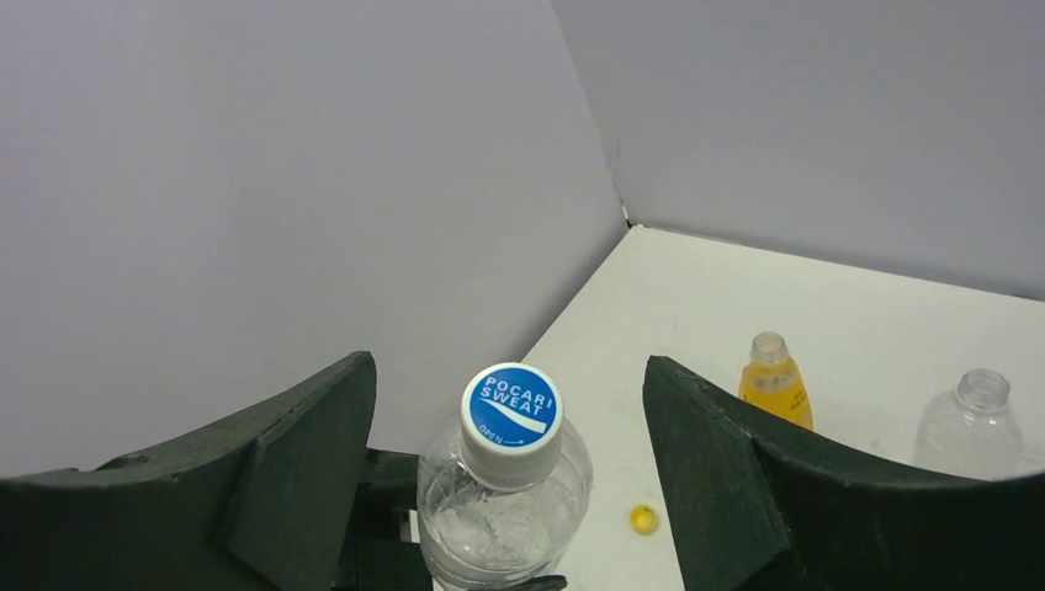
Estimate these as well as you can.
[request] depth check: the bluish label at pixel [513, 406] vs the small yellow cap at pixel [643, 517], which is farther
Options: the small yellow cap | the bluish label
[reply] the small yellow cap
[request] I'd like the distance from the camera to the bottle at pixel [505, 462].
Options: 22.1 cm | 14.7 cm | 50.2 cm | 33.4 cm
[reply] 14.7 cm
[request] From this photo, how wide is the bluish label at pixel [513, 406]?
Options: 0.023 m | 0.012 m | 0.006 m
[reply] 0.023 m
